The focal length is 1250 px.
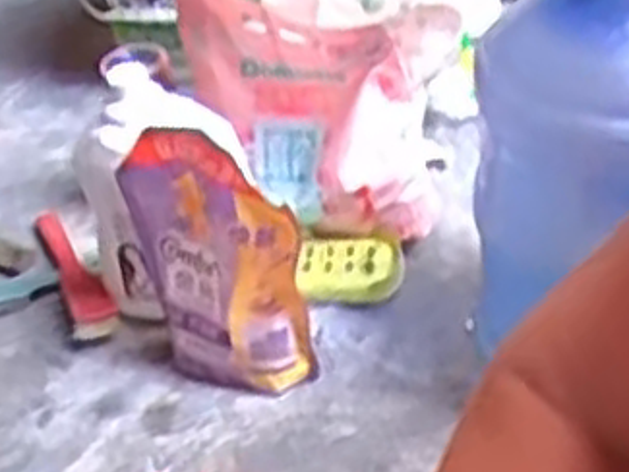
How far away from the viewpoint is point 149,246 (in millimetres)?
1176

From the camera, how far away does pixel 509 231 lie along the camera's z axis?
44.72 inches

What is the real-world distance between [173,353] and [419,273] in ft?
0.867

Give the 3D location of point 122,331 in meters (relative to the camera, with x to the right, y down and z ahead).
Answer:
(-0.190, 0.095, 1.273)

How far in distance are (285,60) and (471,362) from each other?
1.176 feet

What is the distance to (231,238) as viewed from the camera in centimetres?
108.9

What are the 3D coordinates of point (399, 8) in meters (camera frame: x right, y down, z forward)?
(0.088, -0.236, 1.288)

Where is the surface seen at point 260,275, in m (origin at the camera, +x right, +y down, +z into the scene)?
(-0.047, 0.034, 1.106)

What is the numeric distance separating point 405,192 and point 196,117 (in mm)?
240

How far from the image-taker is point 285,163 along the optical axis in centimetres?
127.8

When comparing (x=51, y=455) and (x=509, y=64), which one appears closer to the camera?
(x=509, y=64)

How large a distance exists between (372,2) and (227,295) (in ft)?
1.184

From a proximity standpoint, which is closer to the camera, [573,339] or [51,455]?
[573,339]

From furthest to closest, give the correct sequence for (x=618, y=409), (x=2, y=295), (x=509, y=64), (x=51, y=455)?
(x=2, y=295), (x=51, y=455), (x=509, y=64), (x=618, y=409)

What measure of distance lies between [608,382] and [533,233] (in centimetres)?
83.4

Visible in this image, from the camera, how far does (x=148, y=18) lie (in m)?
1.570

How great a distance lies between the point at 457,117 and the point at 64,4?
26.25 inches

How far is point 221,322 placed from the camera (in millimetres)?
1128

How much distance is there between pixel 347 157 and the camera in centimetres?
125.7

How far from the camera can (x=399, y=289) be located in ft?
4.216

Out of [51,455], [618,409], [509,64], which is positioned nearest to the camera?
[618,409]

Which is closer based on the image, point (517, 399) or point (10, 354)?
point (517, 399)

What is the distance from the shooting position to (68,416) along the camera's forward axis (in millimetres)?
1197
